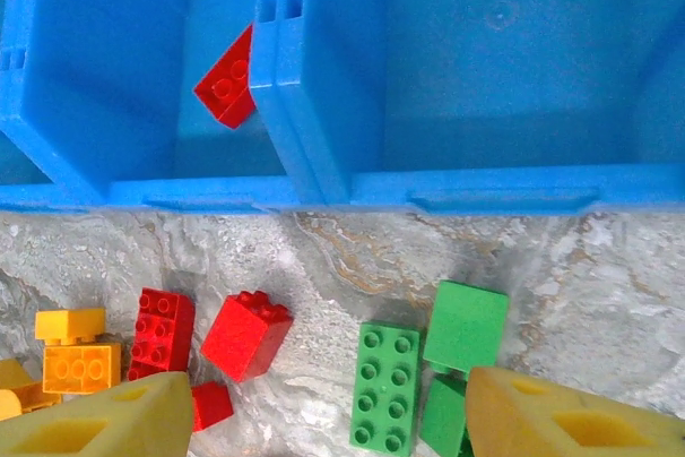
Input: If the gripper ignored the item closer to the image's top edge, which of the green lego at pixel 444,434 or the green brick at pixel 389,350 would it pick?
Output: the green lego
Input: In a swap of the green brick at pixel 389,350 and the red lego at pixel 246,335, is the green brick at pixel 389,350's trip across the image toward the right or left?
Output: left
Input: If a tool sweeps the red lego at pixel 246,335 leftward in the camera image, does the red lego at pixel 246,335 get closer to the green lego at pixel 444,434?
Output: no
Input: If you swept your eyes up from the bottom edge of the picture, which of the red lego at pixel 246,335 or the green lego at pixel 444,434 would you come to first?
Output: the green lego
